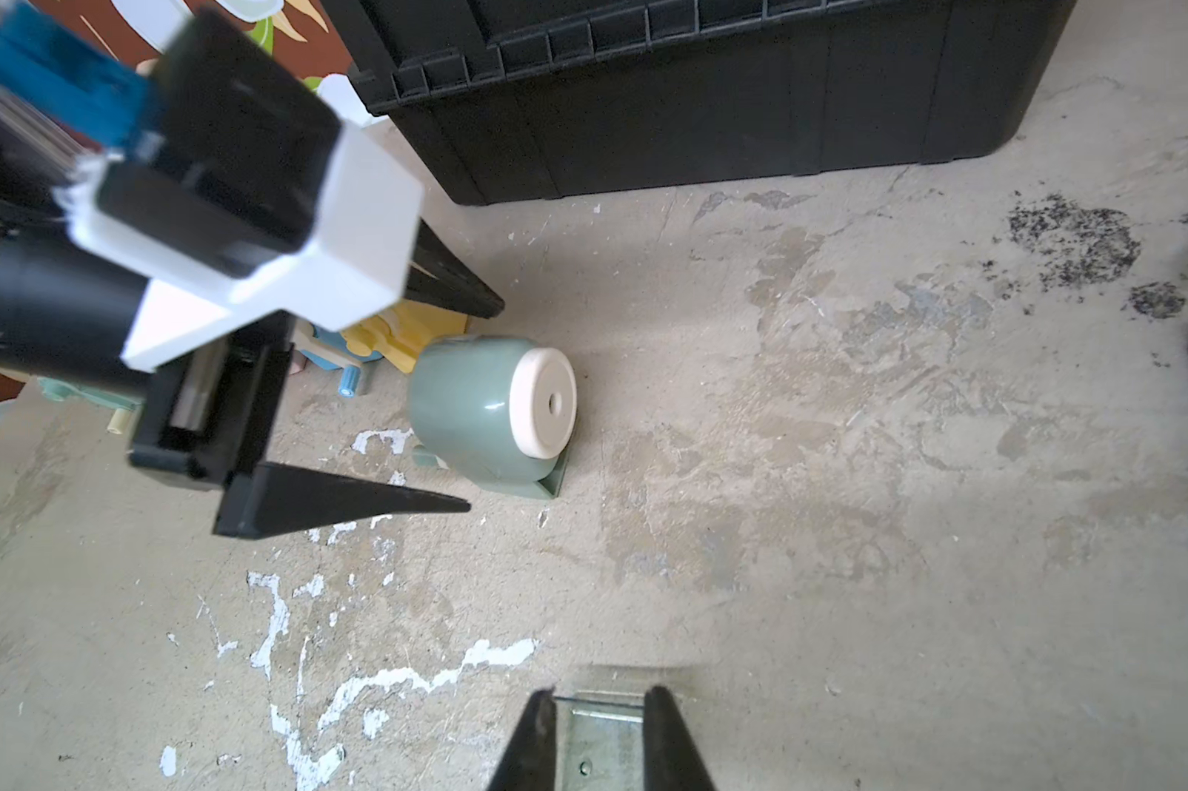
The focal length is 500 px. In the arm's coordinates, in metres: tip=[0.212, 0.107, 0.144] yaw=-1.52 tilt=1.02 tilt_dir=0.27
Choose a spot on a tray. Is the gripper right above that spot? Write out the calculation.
Tray: at (598, 764)
Spot straight below the gripper: (705, 729)
Gap right in the image ≈ -0.047 m
Gap up in the image ≈ -0.013 m
Image right, in the arm's axes = (cos(yaw), sin(yaw)) = (cos(-1.52), sin(-1.52)) = (0.051, -0.999)
Image up, in the arm's axes = (-sin(yaw), cos(yaw)) = (0.999, 0.051)
Move = gap right * image right + gap up * image up = -0.047 * (0.051, -0.999) + (-0.013) * (0.999, 0.051) = (-0.015, 0.046) m
Target = tip + move = (0.212, 0.107) + (-0.015, 0.046) = (0.197, 0.153) m
Distance to move = sqrt((-0.015)^2 + 0.046^2) = 0.048 m
Lined up (within 0.02 m)? 0.048 >= 0.02, so no
